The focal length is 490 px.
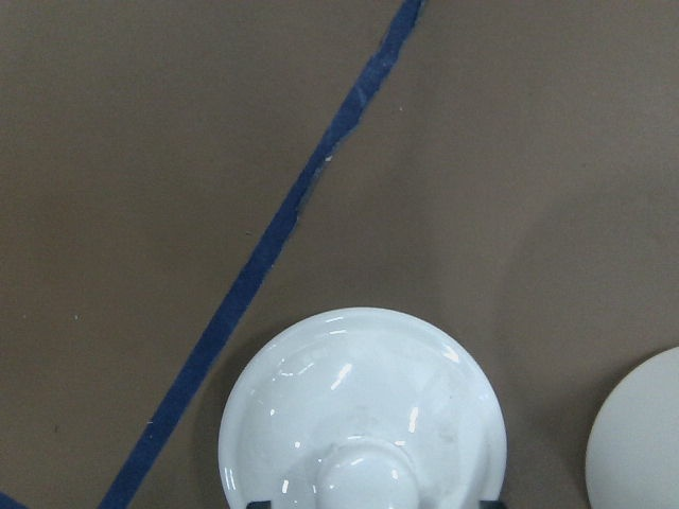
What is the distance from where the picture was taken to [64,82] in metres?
0.196

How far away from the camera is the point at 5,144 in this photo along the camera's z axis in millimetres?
197

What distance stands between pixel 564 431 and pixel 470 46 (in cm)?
15.8

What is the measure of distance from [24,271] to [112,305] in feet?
0.126

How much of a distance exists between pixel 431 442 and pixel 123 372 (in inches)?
4.82

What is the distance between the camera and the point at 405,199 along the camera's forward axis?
0.195 metres

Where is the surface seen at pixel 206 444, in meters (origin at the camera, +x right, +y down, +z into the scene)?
(-0.053, 0.075, 0.196)

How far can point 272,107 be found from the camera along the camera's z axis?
0.195 m

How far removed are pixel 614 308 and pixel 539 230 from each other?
43 millimetres

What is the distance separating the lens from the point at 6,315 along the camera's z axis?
19.8cm

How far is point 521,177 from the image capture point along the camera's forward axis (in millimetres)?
195

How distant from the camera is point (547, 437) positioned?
0.197 metres

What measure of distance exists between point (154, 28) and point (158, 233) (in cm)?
8.2

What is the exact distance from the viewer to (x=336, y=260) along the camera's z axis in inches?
7.72

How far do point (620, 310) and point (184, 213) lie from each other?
0.178 m

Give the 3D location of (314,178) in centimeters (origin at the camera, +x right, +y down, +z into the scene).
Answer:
(-1.0, -3.1, 19.5)

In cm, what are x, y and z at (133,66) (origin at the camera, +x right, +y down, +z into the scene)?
(-8.2, -7.6, 19.5)

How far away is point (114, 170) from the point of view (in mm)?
196
